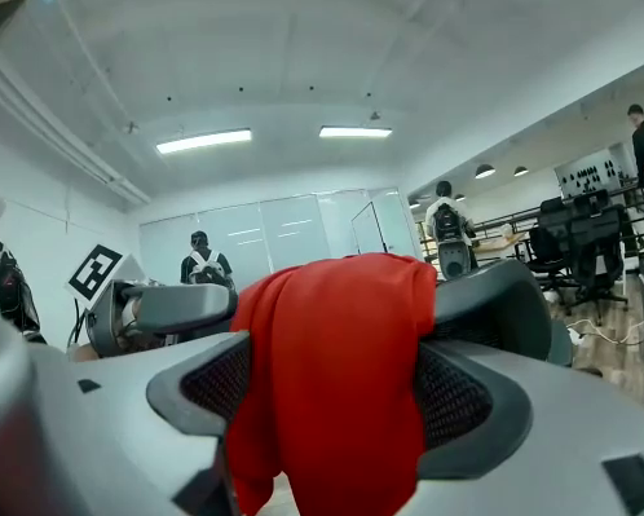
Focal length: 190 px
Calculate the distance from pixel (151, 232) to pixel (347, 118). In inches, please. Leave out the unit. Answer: 170.4
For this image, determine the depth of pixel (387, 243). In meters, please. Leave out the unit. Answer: 4.321
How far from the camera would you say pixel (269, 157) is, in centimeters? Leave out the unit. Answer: 363.0
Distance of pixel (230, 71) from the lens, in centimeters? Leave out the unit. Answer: 189.0
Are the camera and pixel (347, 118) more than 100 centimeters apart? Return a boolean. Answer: True
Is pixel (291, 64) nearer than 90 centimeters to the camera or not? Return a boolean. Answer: False
